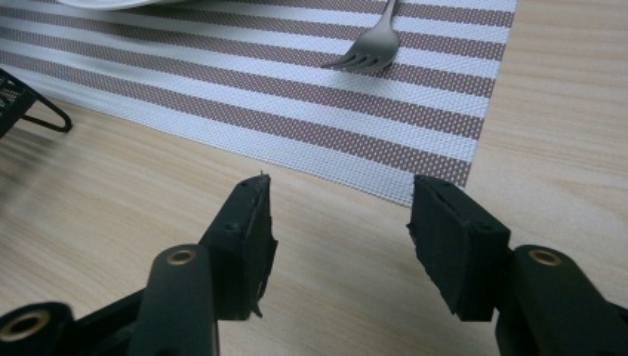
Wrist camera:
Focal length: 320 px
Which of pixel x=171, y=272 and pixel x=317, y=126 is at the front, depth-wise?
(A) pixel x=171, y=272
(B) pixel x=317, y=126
A
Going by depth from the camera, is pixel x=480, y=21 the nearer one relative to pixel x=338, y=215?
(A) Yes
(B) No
B
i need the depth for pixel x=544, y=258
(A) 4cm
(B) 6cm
B
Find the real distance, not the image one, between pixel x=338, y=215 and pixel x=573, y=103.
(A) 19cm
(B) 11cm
B
